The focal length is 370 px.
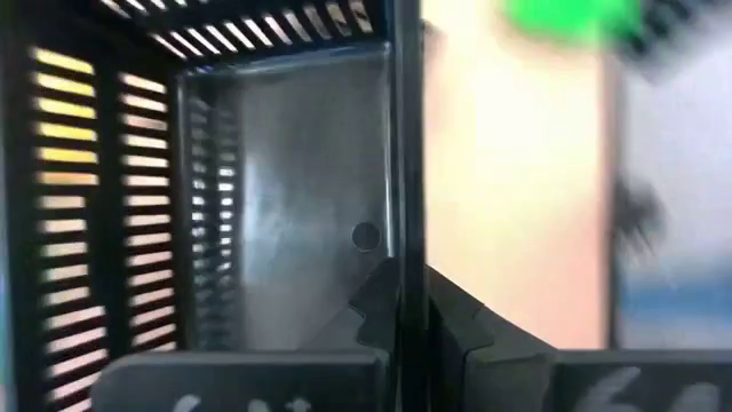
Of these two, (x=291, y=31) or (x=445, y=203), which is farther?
(x=445, y=203)

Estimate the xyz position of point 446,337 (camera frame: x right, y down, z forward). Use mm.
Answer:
(14, 23, 66)

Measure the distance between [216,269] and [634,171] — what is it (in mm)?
522

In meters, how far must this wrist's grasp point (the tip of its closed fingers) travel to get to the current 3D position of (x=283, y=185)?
0.122

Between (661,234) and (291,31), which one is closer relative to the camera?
(291,31)

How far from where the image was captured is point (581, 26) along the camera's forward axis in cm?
52.8

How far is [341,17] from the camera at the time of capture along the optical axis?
0.183 meters

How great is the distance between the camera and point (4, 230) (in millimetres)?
138

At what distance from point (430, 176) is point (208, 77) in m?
0.284

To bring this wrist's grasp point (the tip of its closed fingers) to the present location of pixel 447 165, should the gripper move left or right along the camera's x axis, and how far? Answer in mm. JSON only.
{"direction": "right", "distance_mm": 86}

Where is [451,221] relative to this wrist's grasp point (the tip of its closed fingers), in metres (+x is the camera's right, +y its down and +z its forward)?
(0.087, -0.006, 0.328)

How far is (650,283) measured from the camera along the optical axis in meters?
0.449

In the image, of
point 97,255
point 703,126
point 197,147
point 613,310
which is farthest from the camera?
point 703,126

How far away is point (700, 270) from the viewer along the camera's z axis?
46.2 cm

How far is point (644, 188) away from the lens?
479 mm

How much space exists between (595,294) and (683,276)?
0.126 metres

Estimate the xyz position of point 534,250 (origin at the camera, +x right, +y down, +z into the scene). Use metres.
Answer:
(0.198, 0.048, 0.442)

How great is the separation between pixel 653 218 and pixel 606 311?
0.453 feet

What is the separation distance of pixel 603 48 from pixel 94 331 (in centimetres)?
65.6

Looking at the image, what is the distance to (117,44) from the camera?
7.48 inches

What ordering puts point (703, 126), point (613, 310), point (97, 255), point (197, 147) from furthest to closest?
point (703, 126), point (613, 310), point (197, 147), point (97, 255)

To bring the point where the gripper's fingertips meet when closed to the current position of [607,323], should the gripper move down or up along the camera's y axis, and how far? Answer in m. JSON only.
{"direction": "down", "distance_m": 0.114}

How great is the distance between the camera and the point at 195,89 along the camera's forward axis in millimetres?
225

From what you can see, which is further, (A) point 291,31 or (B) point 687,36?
(B) point 687,36

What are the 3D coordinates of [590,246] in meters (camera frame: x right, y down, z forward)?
(0.272, 0.045, 0.452)

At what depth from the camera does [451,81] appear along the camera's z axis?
48.3 cm

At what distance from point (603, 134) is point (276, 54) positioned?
46.4cm
